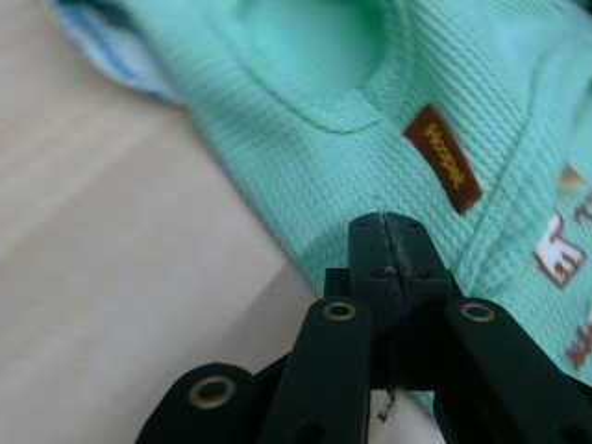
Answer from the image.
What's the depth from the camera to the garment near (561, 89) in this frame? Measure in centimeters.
13.0 cm
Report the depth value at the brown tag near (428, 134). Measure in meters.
0.106 m
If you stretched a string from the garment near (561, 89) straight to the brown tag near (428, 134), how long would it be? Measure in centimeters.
5.7 cm
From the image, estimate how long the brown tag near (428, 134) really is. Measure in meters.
0.028 m
